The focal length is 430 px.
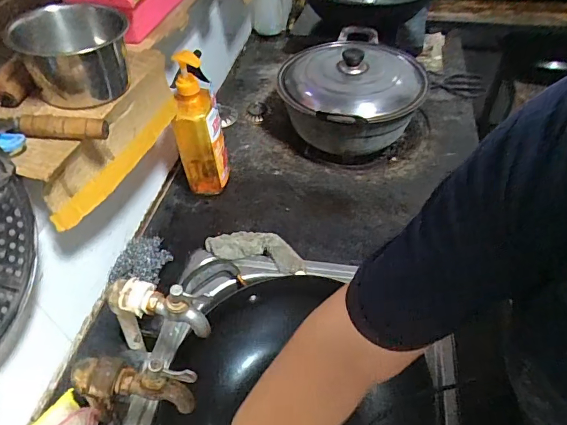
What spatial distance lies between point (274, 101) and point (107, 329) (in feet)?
2.155

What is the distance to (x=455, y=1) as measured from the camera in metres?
1.269

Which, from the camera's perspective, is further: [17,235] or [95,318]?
[95,318]

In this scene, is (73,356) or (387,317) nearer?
(387,317)

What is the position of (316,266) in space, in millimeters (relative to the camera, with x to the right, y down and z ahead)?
(54, 88, 689)

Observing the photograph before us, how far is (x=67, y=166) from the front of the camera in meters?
0.486

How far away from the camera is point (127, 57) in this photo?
1.917 ft

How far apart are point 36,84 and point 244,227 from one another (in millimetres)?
385

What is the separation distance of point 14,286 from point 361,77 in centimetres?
69.3

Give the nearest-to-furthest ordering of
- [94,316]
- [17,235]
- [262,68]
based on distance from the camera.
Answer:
[17,235], [94,316], [262,68]

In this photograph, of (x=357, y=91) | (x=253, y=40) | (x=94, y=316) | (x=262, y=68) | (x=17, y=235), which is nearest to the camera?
(x=17, y=235)

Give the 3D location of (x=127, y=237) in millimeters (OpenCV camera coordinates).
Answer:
(-275, 44, 748)

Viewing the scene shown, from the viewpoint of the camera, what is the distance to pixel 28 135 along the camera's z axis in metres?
0.477

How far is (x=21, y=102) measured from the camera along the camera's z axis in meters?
0.522

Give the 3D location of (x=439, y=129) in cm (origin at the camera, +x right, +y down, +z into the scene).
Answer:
(34.7, -18.6, 94.7)

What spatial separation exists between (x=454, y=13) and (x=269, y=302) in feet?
3.614

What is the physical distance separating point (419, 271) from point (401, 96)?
614 millimetres

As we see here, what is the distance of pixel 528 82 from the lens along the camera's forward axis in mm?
1501

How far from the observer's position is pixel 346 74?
87.2 centimetres

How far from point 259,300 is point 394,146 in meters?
0.479

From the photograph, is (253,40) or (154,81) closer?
(154,81)

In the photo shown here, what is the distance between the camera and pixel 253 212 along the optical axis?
78.9cm

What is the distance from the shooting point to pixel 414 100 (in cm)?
81.0
